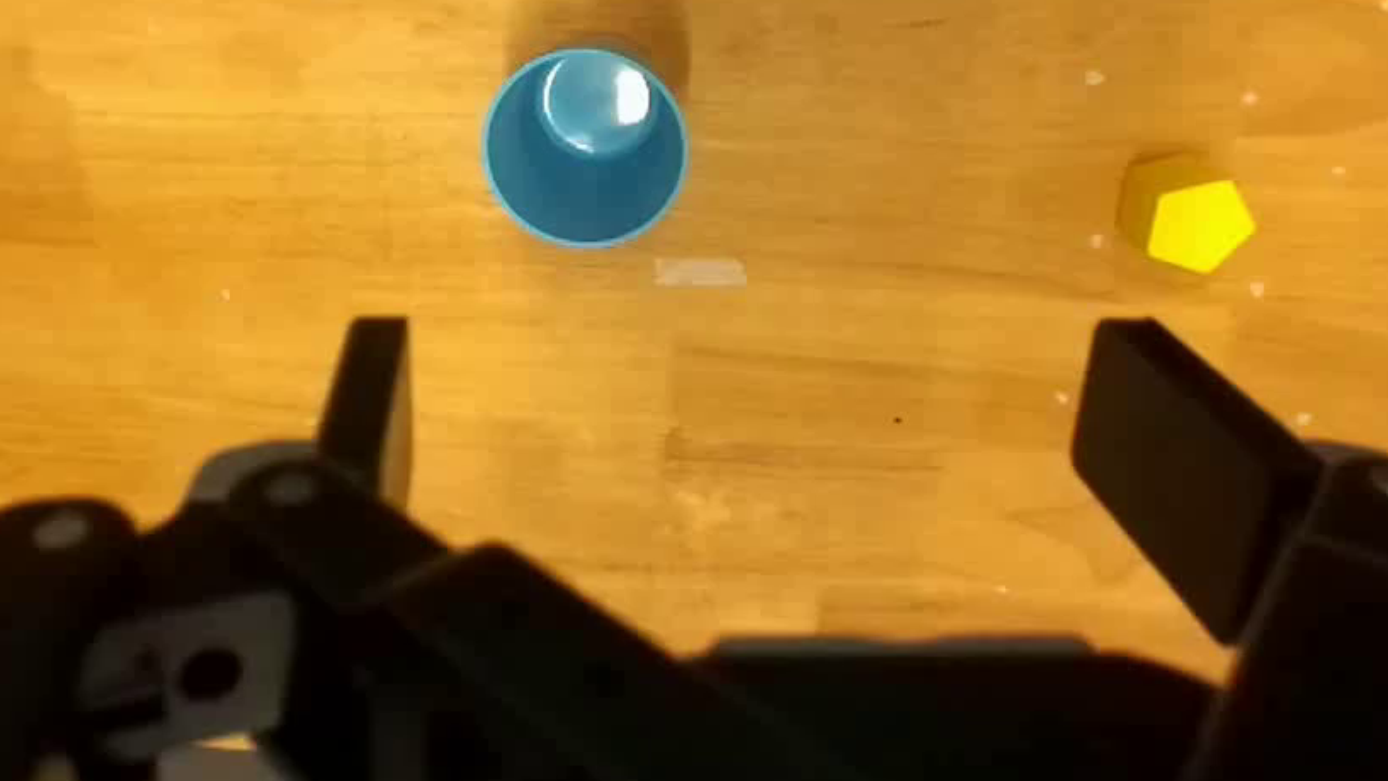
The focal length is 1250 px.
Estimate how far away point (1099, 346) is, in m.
0.154
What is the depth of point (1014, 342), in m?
0.581
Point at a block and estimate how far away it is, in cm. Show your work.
Location: (1183, 208)
Endpoints: (1130, 168), (1232, 252)
Span in pixels = sqrt((1232 - 1130)^2 + (252 - 168)^2) = 132 px
True span ≈ 5.3 cm
Distance = focal length * true span / span in pixels = 1250 * 5.3 / 132 = 50.2 cm
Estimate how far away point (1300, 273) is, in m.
0.553
